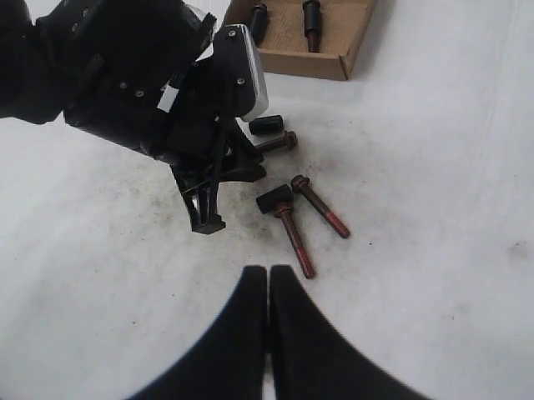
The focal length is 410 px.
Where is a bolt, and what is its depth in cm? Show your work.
Pixel: (301, 182)
Edges: (294, 178), (350, 231)
Span in the image = √((350 - 294)² + (231 - 178)²) = 77 px
Actual span ≈ 7.2 cm
Distance = focal length × actual span / span in the image = 410 × 7.2 / 77 = 38.3 cm
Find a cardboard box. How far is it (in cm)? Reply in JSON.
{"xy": [284, 53], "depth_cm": 42.3}
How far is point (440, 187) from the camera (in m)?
0.357
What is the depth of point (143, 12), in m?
0.233
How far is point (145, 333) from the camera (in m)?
0.397
